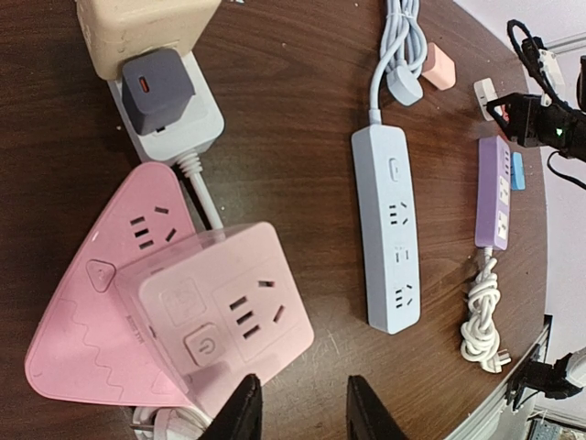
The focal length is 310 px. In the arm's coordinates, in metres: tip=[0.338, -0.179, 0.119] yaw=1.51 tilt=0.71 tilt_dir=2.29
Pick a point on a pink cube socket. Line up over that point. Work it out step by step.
Pink cube socket: pixel (224, 321)
Going straight down, the gripper lands at: (271, 364)
Offset right in the image: about -0.019 m
Offset up in the image: about 0.021 m
Image right, in the arm's axes = (cos(yaw), sin(yaw)) = (cos(1.51), sin(1.51)) = (0.061, 0.998)
Image up, in the arm's axes = (-sin(yaw), cos(yaw)) = (-0.998, 0.061)
Move = offset right * image right + offset up * image up = -0.019 * (0.061, 0.998) + 0.021 * (-0.998, 0.061) = (-0.022, -0.018) m
New position = tip + move = (0.338, -0.179) + (-0.022, -0.018) = (0.316, -0.197) m
Length of the move = sqrt((-0.022)^2 + (-0.018)^2) = 0.028 m
Lined up before the move (within 0.02 m)? 0.028 >= 0.02, so no
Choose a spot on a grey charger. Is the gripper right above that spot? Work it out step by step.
Grey charger: pixel (157, 87)
Going straight down, the gripper lands at: (271, 364)
Offset right in the image: about -0.047 m
Offset up in the image: about 0.116 m
Image right, in the arm's axes = (cos(yaw), sin(yaw)) = (cos(1.51), sin(1.51)) = (0.061, 0.998)
Image up, in the arm's axes = (-sin(yaw), cos(yaw)) = (-0.998, 0.061)
Move = offset right * image right + offset up * image up = -0.047 * (0.061, 0.998) + 0.116 * (-0.998, 0.061) = (-0.119, -0.040) m
New position = tip + move = (0.338, -0.179) + (-0.119, -0.040) = (0.219, -0.219) m
Length of the move = sqrt((-0.119)^2 + (-0.040)^2) = 0.126 m
Lined up (within 0.02 m)? 0.126 >= 0.02, so no
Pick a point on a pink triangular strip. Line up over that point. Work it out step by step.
Pink triangular strip: pixel (92, 313)
Going straight down, the gripper lands at: (271, 364)
Offset right in the image: about -0.073 m
Offset up in the image: about 0.014 m
Image right, in the arm's axes = (cos(yaw), sin(yaw)) = (cos(1.51), sin(1.51)) = (0.061, 0.998)
Image up, in the arm's axes = (-sin(yaw), cos(yaw)) = (-0.998, 0.061)
Move = offset right * image right + offset up * image up = -0.073 * (0.061, 0.998) + 0.014 * (-0.998, 0.061) = (-0.018, -0.072) m
New position = tip + move = (0.338, -0.179) + (-0.018, -0.072) = (0.320, -0.251) m
Length of the move = sqrt((-0.018)^2 + (-0.072)^2) = 0.074 m
Lined up before the move (within 0.02 m)? 0.074 >= 0.02, so no
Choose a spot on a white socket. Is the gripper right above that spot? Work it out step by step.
White socket: pixel (179, 128)
Going straight down, the gripper lands at: (271, 364)
Offset right in the image: about -0.031 m
Offset up in the image: about 0.110 m
Image right, in the arm's axes = (cos(yaw), sin(yaw)) = (cos(1.51), sin(1.51)) = (0.061, 0.998)
Image up, in the arm's axes = (-sin(yaw), cos(yaw)) = (-0.998, 0.061)
Move = offset right * image right + offset up * image up = -0.031 * (0.061, 0.998) + 0.110 * (-0.998, 0.061) = (-0.112, -0.024) m
New position = tip + move = (0.338, -0.179) + (-0.112, -0.024) = (0.226, -0.203) m
Length of the move = sqrt((-0.112)^2 + (-0.024)^2) = 0.115 m
Lined up (within 0.02 m)? 0.115 >= 0.02, so no
